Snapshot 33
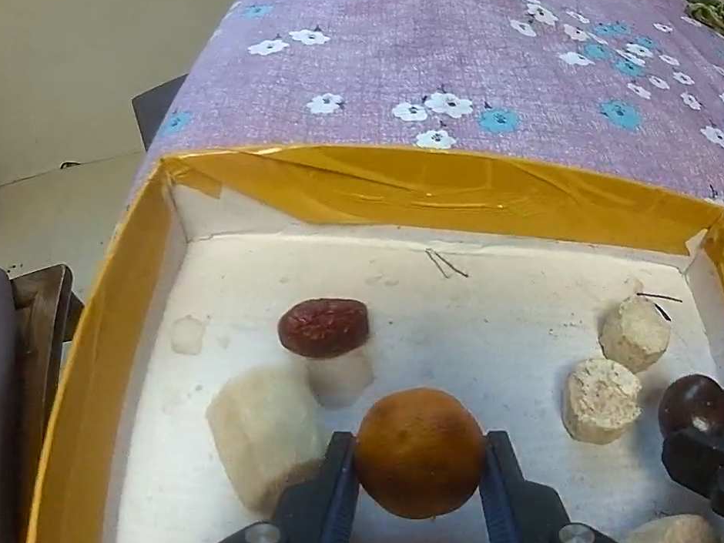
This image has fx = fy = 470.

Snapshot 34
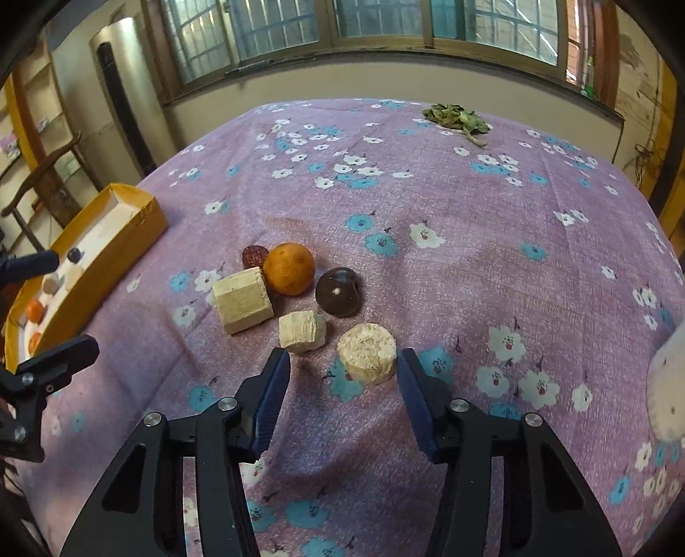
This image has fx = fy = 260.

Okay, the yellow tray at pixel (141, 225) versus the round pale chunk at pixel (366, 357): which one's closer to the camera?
round pale chunk
